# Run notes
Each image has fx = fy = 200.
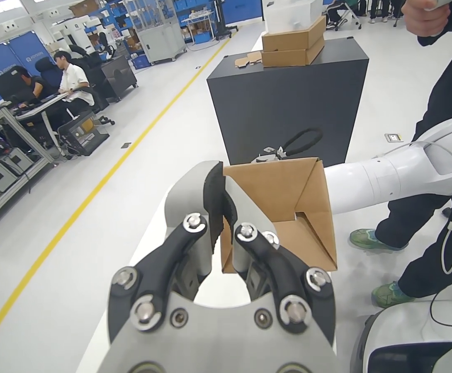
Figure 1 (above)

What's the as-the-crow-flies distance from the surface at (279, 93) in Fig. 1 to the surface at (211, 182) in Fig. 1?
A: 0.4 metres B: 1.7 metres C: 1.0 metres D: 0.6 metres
C
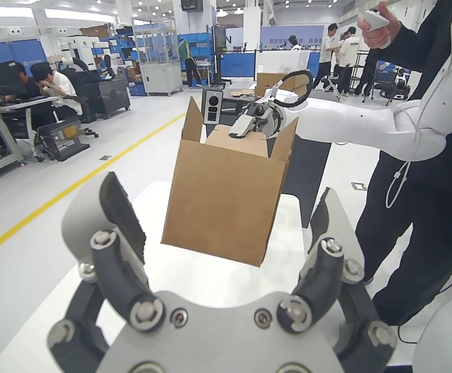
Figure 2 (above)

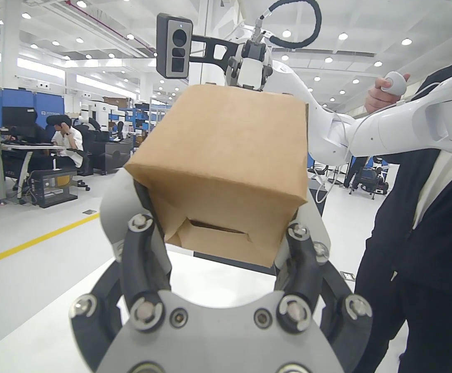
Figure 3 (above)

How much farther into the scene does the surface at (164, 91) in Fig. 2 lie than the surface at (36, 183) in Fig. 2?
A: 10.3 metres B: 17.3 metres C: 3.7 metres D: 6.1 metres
C
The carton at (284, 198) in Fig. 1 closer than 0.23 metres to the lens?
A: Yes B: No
A
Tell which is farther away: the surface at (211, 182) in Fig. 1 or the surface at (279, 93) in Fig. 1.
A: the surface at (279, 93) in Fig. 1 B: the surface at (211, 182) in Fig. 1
A
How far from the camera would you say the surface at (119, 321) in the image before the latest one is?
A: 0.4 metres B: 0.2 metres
A
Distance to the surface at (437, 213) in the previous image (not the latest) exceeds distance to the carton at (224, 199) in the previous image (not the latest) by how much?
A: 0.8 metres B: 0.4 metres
B
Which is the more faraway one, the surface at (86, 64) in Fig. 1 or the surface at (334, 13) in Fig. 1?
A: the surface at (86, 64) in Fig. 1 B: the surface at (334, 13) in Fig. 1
B
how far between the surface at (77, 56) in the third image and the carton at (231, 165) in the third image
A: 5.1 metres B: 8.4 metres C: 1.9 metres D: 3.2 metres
B
